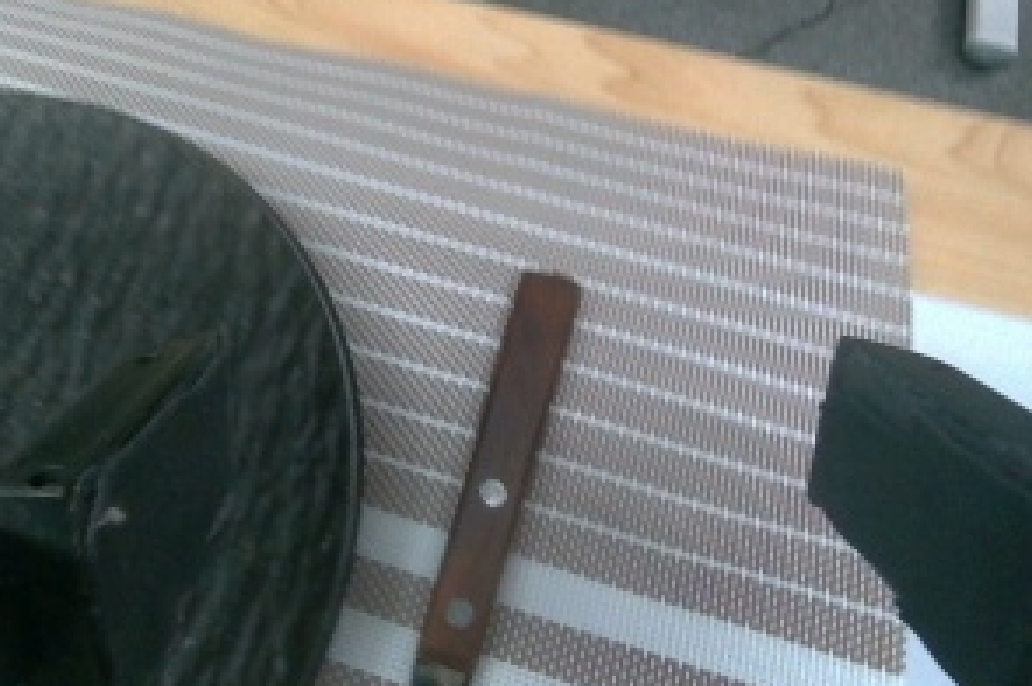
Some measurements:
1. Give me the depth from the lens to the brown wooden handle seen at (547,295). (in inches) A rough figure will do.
About 8 inches
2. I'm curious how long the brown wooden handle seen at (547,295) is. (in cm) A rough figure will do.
About 10 centimetres
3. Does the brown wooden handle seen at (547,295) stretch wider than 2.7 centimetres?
No
